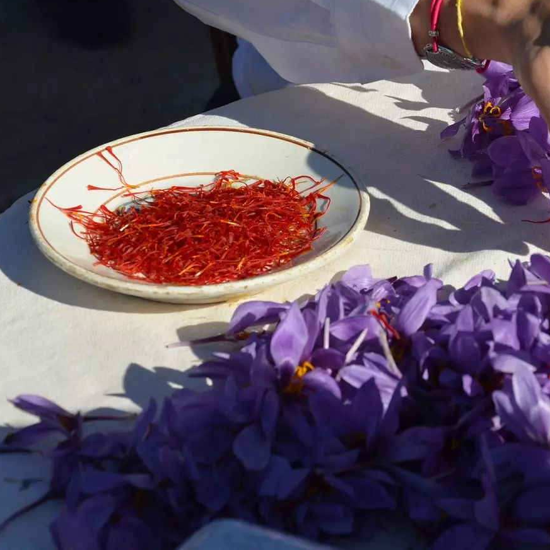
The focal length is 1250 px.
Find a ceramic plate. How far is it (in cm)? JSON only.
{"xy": [190, 168], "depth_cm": 61.5}
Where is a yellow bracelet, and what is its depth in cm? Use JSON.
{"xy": [461, 16], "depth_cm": 60.2}
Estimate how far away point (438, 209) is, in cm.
60.4
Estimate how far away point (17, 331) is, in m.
0.531
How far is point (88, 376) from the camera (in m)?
0.511
